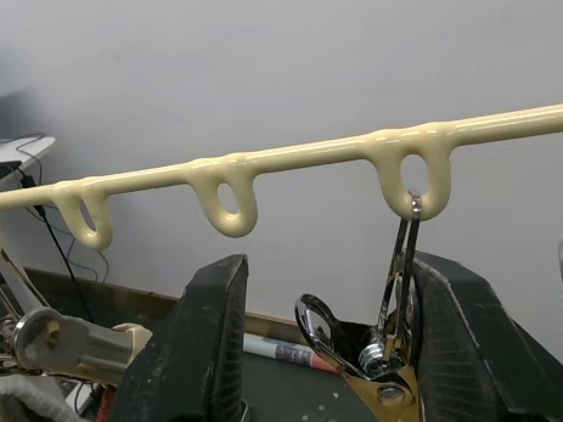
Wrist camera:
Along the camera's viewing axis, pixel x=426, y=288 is 9.0 cm out.
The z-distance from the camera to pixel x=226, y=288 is 8.1 cm.
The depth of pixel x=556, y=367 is 6.4 cm.
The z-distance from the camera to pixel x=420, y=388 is 9.6 cm.
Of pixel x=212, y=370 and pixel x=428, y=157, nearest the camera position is pixel x=212, y=370.
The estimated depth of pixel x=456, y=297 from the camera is 7.6 cm.
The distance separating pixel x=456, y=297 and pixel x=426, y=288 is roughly 1.4 cm.
